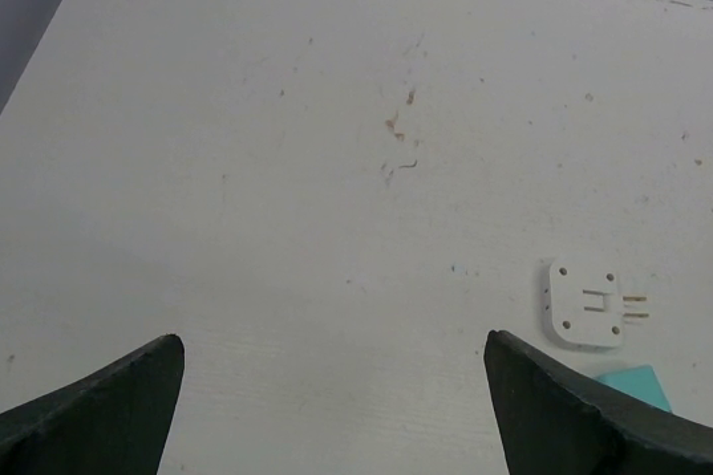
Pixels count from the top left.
Tell me which way, left or right, the TCP should go for the light blue socket block at (637, 381).
Looks like right.
Depth reading at the light blue socket block at (637, 381)? No need to be exact.
Somewhere near 0.34 meters.
